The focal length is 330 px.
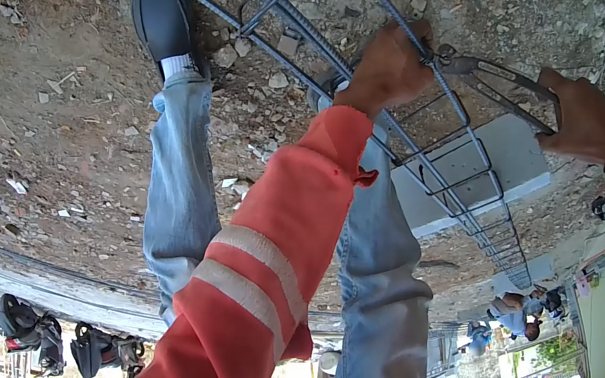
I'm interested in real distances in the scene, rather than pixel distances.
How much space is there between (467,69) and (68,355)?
26.190 ft

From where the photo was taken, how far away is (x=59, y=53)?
484 millimetres

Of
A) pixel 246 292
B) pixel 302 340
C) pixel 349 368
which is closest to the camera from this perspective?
pixel 246 292

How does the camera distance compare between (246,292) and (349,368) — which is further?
(349,368)

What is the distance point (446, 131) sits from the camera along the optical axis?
0.804 meters

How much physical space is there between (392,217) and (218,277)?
0.310 metres

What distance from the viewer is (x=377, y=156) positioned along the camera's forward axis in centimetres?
50.5

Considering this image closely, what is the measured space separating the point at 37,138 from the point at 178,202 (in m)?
0.668

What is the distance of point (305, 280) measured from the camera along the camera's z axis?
9.59 inches

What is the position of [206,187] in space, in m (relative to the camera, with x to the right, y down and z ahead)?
(-0.141, -0.002, 0.463)

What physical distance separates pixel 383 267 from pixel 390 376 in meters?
0.152

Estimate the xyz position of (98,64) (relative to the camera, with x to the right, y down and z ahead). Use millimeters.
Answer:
(-414, -256, 531)

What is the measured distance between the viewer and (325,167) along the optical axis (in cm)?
26.7

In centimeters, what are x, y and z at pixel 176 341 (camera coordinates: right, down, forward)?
(-7.8, 9.7, 17.8)

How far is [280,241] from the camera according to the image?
0.223m

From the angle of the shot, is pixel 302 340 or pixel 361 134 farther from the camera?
pixel 361 134

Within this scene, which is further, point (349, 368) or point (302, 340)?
point (349, 368)

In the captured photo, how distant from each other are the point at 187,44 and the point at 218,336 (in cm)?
47.2

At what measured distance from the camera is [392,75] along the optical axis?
31.9 cm

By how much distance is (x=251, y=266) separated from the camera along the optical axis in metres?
0.204

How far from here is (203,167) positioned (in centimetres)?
47.1

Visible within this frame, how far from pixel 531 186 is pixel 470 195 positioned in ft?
0.543

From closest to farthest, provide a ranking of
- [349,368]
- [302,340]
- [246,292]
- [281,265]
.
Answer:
[246,292]
[281,265]
[302,340]
[349,368]
